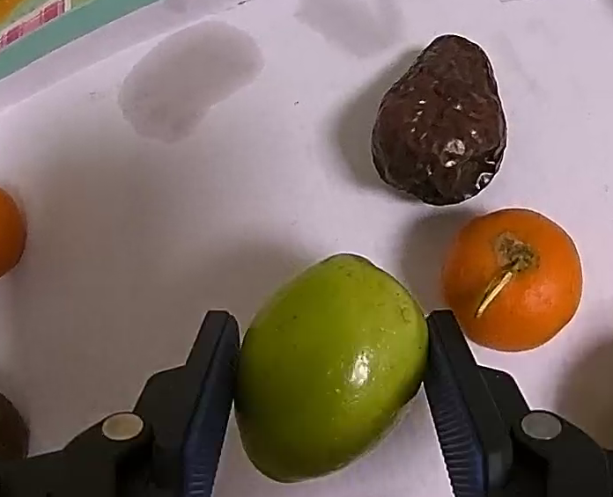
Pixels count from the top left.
Measured from the camera, the surface at 62,120 is 8.2 inches away.
The distance of the surface at 62,120 from the surface at 373,300 is about 6.7 inches.
The depth offset of the surface at 407,474 relative to the surface at 372,346 is 1.7 inches.
